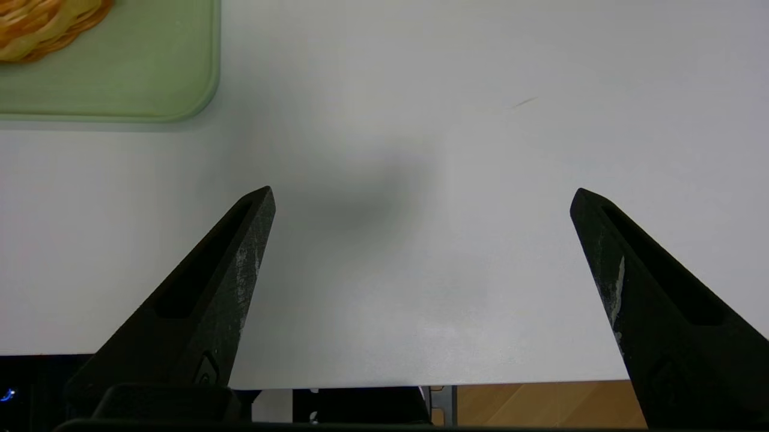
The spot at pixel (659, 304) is 0.184 m above the table.
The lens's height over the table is 0.257 m.
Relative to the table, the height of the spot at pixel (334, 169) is 0.000 m.
